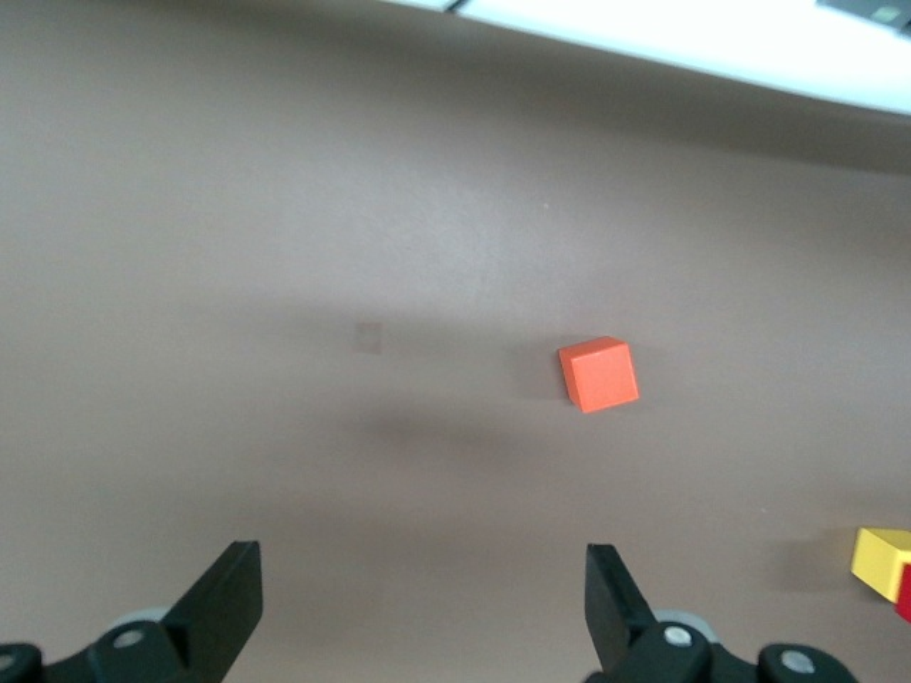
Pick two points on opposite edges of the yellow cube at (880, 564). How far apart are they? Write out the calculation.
Physical size ~ 5.7 cm
Opposite edges: (876, 589), (887, 529)
Apparent size = sqrt((887 - 876)**2 + (589 - 529)**2) = 61 px
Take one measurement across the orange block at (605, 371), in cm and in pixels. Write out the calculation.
Physical size ~ 5.6 cm
Opposite edges: (565, 382), (632, 365)
Apparent size = sqrt((632 - 565)**2 + (382 - 365)**2) = 69 px
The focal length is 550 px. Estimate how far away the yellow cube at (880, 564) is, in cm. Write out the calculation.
Depth = focal length * physical size / apparent size = 550 * 5.7 / 61 = 51.4 cm
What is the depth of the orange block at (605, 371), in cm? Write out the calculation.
Depth = focal length * physical size / apparent size = 550 * 5.6 / 69 = 44.6 cm
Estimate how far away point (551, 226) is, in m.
0.484
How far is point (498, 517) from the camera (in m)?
0.519
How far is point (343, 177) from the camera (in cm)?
47.2
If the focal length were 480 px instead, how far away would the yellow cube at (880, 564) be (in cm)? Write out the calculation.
Depth = focal length * physical size / apparent size = 480 * 5.7 / 61 = 44.9 cm
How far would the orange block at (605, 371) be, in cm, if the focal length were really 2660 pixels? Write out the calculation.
Depth = focal length * physical size / apparent size = 2660 * 5.6 / 69 = 215.9 cm
